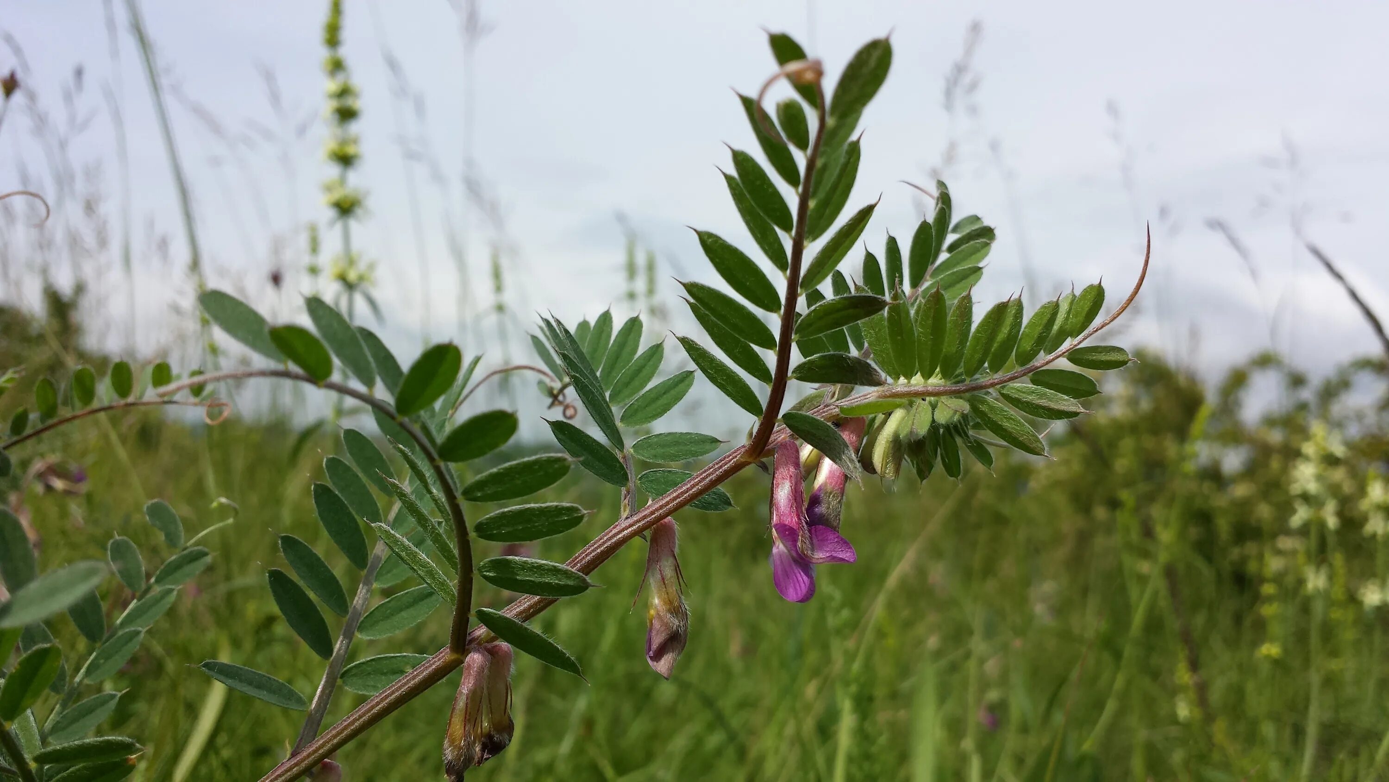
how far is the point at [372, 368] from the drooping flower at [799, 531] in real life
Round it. 6 cm.
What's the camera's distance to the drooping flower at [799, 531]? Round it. 13 cm.
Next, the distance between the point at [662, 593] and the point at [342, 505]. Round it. 5 cm.
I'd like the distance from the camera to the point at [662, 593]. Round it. 13 cm.
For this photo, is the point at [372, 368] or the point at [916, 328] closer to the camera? The point at [372, 368].
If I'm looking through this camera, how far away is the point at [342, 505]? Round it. 14 cm.
